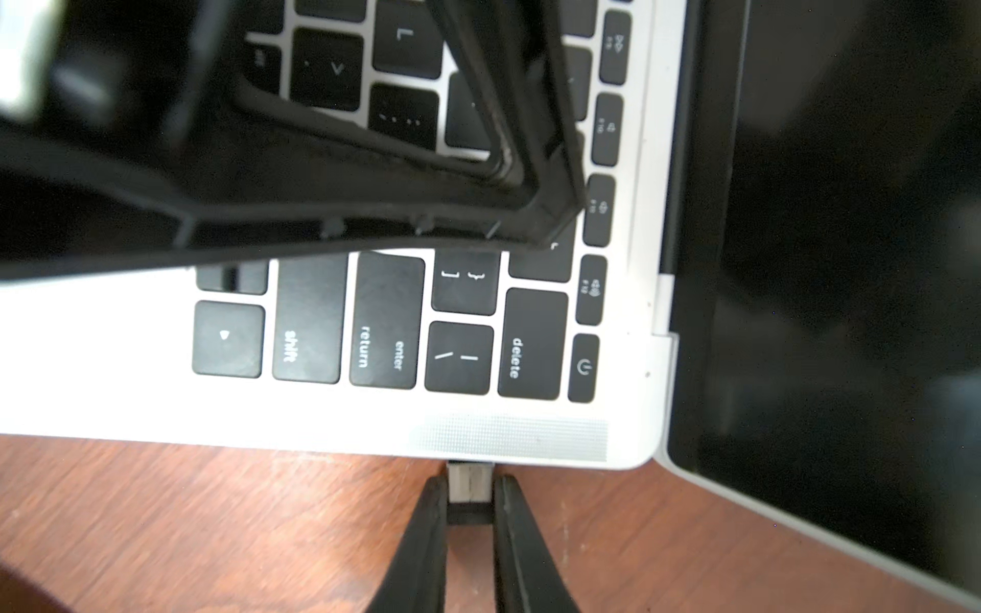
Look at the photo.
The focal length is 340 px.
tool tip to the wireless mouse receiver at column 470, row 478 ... 7 mm.
